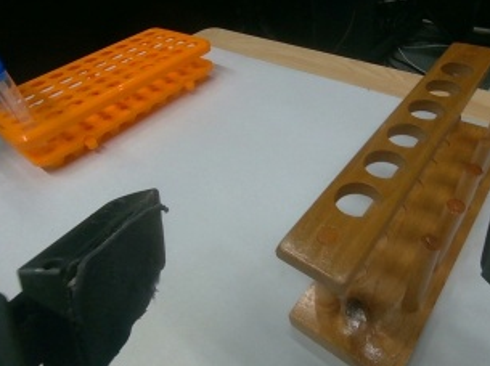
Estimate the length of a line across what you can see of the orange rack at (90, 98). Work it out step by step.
Real span ≈ 24.0 cm
Edges: (8, 141), (208, 42)
Span in pixels = √((208 - 8)² + (141 - 42)²) = 223 px
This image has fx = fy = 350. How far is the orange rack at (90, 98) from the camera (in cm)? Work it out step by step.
Depth = focal length · real span / span in pixels = 350 · 24.0 / 223 = 37.7 cm
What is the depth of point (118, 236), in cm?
6.8
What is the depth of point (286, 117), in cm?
38.1
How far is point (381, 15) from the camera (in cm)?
161.2
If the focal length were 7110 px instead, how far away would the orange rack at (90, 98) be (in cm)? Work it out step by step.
Depth = focal length · real span / span in pixels = 7110 · 24.0 / 223 = 765.2 cm
